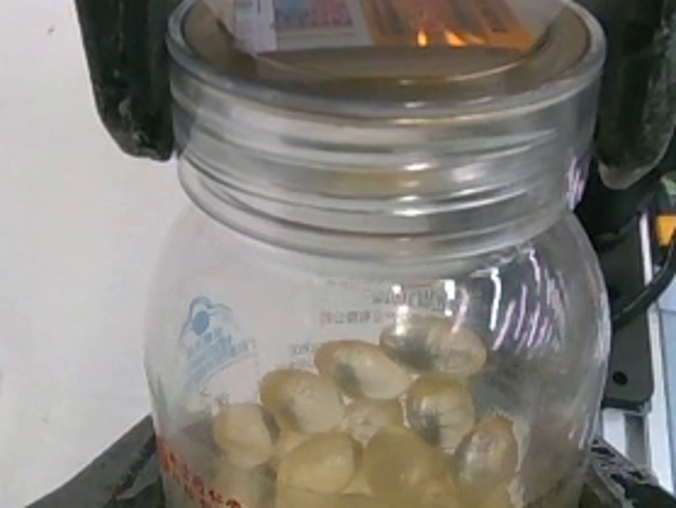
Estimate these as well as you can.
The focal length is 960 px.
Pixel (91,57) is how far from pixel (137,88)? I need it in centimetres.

0.5 centimetres

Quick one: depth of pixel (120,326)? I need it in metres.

0.347 metres

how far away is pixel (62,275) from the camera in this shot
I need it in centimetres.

35.4 centimetres

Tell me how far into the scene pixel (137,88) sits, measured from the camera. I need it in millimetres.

86 millimetres

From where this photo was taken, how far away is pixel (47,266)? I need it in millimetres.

355 millimetres

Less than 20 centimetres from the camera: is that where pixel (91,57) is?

yes

